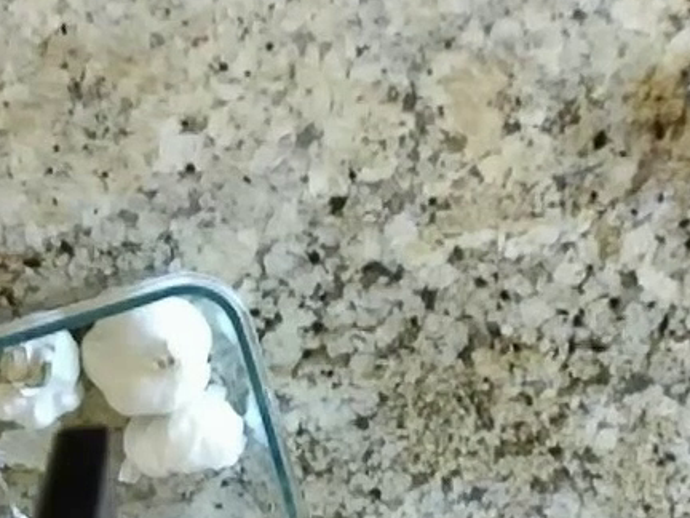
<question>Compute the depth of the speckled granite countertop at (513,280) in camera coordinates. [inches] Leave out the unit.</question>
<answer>23.6</answer>
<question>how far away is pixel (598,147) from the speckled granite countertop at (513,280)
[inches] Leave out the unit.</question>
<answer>2.9</answer>
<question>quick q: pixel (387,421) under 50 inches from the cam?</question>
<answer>Yep</answer>
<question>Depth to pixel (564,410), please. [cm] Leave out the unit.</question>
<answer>63.7</answer>
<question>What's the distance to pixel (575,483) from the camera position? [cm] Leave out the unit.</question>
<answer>65.8</answer>
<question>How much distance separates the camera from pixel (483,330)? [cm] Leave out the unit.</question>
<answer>60.7</answer>
